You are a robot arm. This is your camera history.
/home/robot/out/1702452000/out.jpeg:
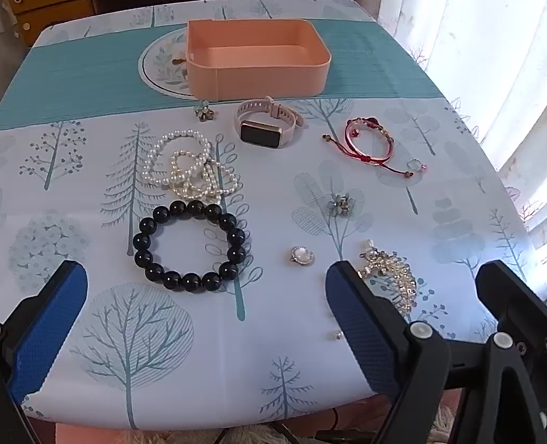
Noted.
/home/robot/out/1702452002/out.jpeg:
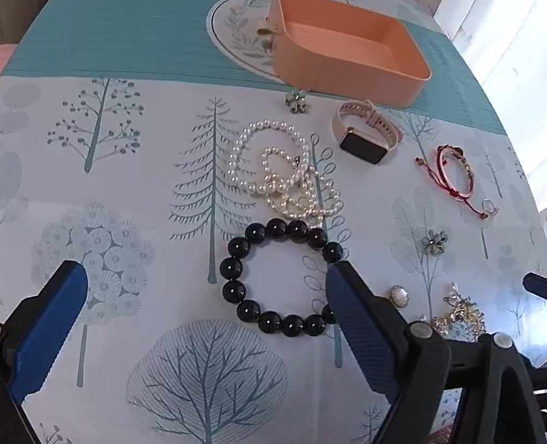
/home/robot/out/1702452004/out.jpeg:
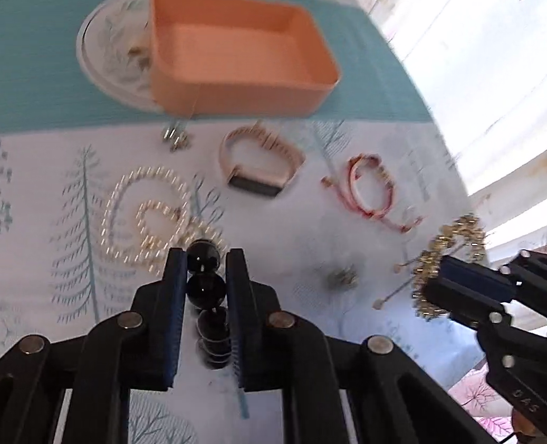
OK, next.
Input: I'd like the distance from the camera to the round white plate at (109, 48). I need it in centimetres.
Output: about 24.7 cm
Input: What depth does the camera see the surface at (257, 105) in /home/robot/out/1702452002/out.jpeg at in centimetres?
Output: about 27.9 cm
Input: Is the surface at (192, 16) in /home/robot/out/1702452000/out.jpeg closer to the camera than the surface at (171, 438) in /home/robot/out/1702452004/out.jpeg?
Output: no
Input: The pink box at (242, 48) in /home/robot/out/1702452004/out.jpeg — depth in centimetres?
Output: about 30.2 cm
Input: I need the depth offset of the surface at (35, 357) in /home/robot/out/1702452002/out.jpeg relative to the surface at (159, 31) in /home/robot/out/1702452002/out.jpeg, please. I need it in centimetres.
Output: about -22.9 cm
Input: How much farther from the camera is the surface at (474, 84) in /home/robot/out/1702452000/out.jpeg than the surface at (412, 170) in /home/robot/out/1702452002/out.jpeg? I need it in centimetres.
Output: 18.0 cm
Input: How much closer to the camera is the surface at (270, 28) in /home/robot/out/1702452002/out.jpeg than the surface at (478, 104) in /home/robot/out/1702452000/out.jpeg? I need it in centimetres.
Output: 19.5 cm
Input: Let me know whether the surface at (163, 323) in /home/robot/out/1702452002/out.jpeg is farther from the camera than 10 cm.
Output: yes
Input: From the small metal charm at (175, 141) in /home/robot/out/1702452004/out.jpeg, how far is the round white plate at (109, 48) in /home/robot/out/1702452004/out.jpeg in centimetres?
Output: about 12.6 cm
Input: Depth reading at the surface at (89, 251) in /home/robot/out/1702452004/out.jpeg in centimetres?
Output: about 19.4 cm
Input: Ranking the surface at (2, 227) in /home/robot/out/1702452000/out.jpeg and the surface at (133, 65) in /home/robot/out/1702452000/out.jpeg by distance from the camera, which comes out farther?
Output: the surface at (133, 65) in /home/robot/out/1702452000/out.jpeg
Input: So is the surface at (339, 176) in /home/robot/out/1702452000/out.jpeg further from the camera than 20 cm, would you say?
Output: yes
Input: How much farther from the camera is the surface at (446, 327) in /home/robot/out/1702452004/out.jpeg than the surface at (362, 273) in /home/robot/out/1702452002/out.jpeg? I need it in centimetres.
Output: 4.8 cm
